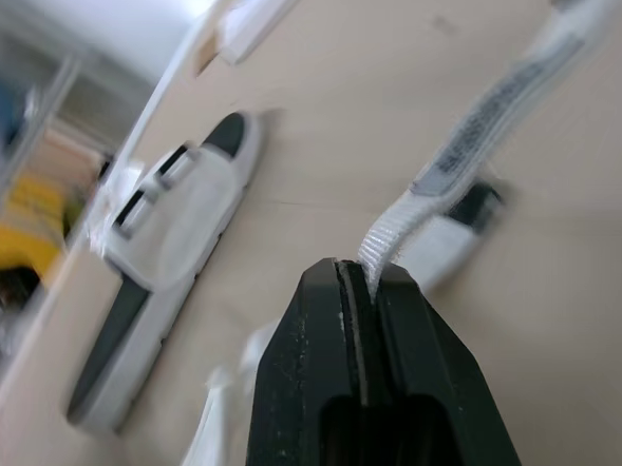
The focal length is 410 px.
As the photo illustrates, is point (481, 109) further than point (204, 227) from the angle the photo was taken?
No

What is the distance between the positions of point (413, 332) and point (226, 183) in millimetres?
246

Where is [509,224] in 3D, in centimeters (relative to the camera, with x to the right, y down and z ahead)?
(6.6, -0.3, 13.8)

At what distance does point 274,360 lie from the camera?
2.49 inches

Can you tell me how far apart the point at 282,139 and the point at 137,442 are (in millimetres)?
214

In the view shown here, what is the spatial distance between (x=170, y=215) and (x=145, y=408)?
0.12 meters

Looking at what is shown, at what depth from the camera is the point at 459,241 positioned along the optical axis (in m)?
0.14

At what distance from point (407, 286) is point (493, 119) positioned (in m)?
0.04

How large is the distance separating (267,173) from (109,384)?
16.8 centimetres

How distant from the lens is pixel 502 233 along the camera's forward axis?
5.44 inches

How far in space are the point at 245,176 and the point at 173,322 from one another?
0.365 ft

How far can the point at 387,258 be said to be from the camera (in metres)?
0.08

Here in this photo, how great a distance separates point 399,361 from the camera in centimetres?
6.0

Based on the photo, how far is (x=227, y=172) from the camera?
29.3cm

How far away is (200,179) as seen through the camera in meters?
0.29

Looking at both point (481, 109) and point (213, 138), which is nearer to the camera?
point (481, 109)

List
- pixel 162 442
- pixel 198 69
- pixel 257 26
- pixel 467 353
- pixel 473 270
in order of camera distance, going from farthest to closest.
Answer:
pixel 198 69 > pixel 257 26 > pixel 162 442 > pixel 473 270 > pixel 467 353

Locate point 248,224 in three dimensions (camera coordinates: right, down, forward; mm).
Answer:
(-42, -6, 280)

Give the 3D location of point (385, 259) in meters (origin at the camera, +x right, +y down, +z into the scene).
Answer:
(0.014, 0.005, 0.079)

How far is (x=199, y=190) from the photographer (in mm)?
289

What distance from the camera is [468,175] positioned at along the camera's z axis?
8.0cm

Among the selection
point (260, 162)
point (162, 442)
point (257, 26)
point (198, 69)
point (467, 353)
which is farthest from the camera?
point (198, 69)

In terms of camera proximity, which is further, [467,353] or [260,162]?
[260,162]
